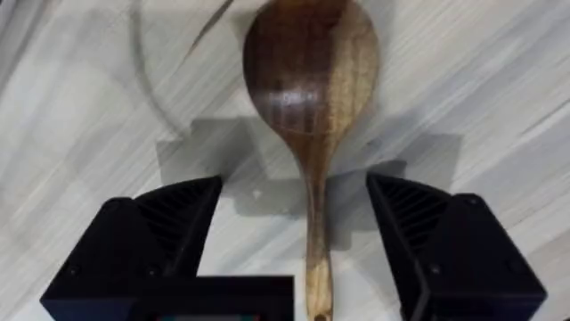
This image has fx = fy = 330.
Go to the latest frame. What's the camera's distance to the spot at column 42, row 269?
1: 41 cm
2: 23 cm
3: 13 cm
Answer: 2: 23 cm
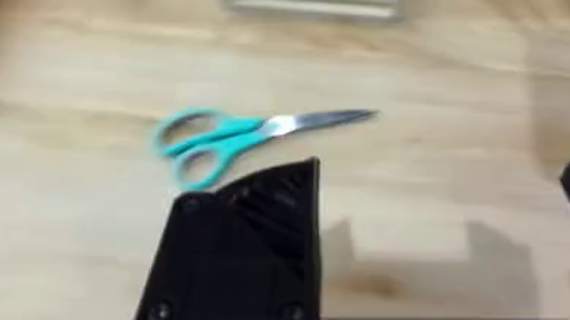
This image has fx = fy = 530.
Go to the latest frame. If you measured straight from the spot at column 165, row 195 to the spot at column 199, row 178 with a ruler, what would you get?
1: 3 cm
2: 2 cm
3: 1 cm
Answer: 1: 3 cm
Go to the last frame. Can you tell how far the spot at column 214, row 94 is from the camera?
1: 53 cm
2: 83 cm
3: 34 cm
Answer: 1: 53 cm
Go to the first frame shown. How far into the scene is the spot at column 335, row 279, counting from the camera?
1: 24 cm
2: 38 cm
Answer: 1: 24 cm
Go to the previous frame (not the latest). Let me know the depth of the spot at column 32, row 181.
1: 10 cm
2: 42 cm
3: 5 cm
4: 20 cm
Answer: 4: 20 cm
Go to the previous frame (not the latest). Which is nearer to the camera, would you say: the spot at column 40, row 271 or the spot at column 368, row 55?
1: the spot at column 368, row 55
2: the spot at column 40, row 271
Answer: 1: the spot at column 368, row 55
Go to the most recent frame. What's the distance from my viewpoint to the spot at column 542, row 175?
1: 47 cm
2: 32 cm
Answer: 1: 47 cm
